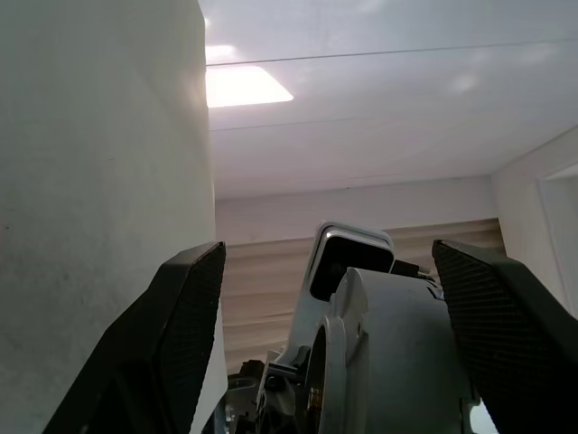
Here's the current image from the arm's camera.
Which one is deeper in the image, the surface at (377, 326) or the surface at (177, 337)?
The surface at (377, 326) is deeper.
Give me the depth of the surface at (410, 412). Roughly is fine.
About 8cm from the camera.
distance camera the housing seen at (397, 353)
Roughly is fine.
Around 9cm.
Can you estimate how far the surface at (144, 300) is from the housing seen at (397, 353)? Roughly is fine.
Approximately 6cm.
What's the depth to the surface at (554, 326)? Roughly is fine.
Approximately 6cm.
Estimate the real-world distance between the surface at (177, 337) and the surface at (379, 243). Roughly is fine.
That's roughly 15cm.
